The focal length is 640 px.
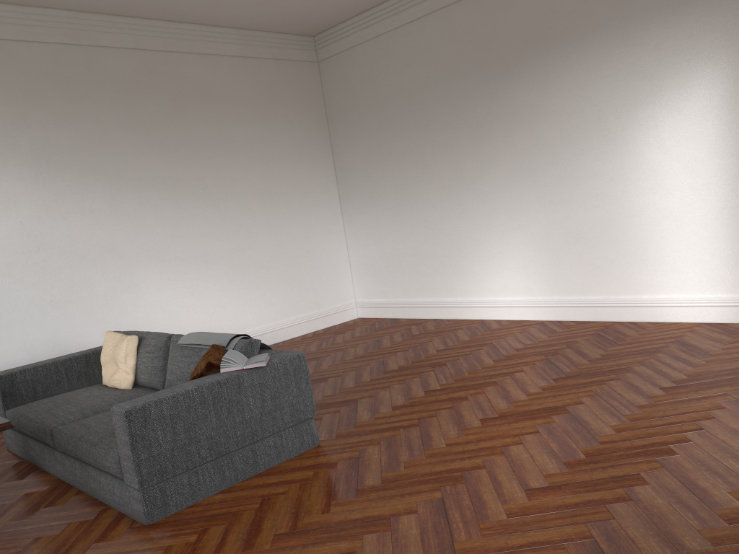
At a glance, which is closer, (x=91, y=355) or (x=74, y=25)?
(x=91, y=355)

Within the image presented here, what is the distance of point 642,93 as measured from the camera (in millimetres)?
5961

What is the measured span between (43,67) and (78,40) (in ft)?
1.60

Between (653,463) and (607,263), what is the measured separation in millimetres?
3608

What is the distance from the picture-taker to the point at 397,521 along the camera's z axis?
3059mm

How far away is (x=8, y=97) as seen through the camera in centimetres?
621

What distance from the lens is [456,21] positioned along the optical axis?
7232 millimetres

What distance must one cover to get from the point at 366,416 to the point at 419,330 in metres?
3.04

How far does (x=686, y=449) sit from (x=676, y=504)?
619mm

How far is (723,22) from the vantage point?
539 cm

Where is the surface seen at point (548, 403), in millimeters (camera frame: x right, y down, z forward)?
(1225, 773, 4388)

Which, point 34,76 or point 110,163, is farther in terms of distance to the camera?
point 110,163

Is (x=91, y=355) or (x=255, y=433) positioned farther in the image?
(x=91, y=355)

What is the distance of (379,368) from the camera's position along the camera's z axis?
6.11m

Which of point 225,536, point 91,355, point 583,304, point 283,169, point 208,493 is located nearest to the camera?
point 225,536

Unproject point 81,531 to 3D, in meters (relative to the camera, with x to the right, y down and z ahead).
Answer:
(-1.57, 1.31, 3.49)

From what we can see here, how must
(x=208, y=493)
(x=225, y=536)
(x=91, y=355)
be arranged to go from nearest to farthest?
(x=225, y=536) < (x=208, y=493) < (x=91, y=355)

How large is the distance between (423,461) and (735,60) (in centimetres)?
436

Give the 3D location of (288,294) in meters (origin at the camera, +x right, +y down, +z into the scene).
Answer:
(-1.08, 0.05, 8.49)

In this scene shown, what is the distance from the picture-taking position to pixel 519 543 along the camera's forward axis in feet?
8.86

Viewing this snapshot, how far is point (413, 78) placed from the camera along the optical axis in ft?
25.7

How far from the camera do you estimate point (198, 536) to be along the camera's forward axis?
10.6 feet

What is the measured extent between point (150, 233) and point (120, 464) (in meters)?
4.11
